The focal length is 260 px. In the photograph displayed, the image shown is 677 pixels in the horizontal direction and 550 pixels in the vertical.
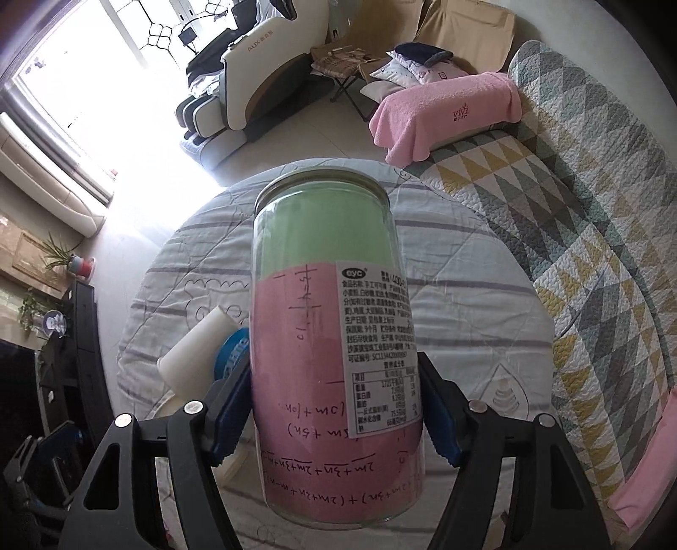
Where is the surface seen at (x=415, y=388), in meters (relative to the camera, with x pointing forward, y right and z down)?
(0.083, 0.028, 0.034)

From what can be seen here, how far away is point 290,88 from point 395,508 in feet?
6.108

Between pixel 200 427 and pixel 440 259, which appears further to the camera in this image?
pixel 440 259

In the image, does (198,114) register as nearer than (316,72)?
Yes

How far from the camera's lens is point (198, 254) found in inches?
12.31

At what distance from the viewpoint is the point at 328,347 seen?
0.247 feet

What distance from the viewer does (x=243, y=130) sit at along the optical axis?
1.360 m

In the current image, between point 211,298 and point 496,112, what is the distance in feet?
3.395

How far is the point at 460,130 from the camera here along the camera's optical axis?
661 millimetres

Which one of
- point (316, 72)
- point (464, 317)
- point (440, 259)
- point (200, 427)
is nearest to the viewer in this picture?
point (200, 427)

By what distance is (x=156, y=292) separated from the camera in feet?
1.009

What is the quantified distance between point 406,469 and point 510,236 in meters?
0.732

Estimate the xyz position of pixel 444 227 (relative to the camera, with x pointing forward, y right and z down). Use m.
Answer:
(0.266, 0.122, -0.069)

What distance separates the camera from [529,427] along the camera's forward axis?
60 mm

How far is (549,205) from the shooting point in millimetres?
605

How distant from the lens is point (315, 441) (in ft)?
0.226
